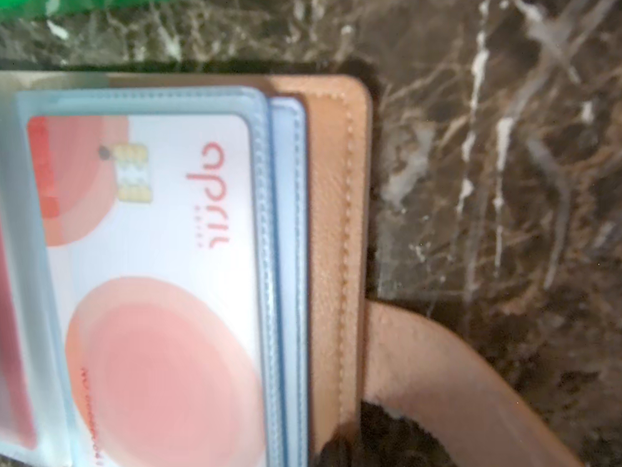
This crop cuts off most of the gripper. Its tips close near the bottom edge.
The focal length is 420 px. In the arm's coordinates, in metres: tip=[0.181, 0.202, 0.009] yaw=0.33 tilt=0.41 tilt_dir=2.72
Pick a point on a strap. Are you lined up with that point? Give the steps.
Strap: pixel (430, 379)
Where the gripper would land: (349, 448)
Error right in the image ≈ 0.018 m
Error up in the image ≈ 0.022 m
Image right, in the arm's axes = (cos(yaw), sin(yaw)) = (cos(0.33), sin(0.33)) = (0.946, 0.324)
Image up, in the arm's axes = (-sin(yaw), cos(yaw)) = (-0.324, 0.946)
Move = error right × image right + error up × image up = 0.018 × (0.946, 0.324) + 0.022 × (-0.324, 0.946) = (0.010, 0.027) m
New position = tip + move = (0.181, 0.202) + (0.010, 0.027) = (0.191, 0.229) m
Length of the move = √(0.010² + 0.027²) = 0.029 m
Lined up (within 0.02 m)? 0.029 ≥ 0.02, so no
